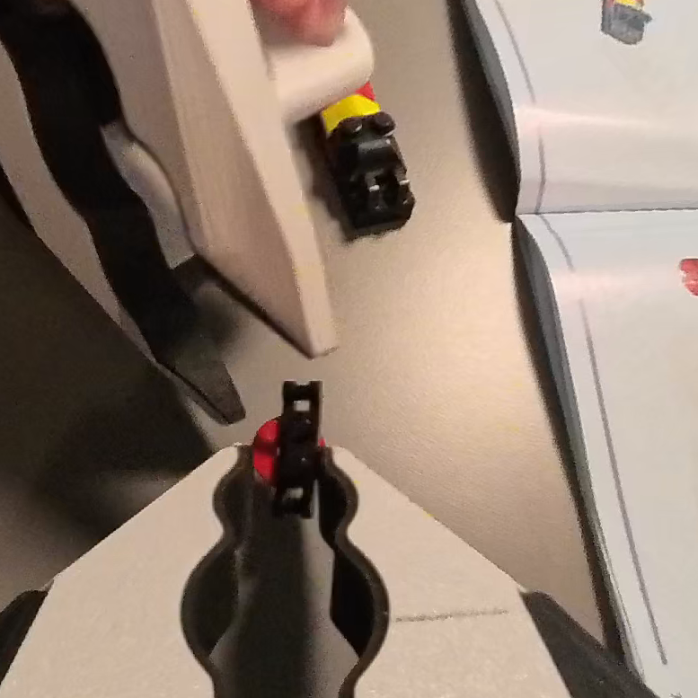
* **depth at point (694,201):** 22 cm
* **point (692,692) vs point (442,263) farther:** point (442,263)
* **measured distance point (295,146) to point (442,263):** 5 cm
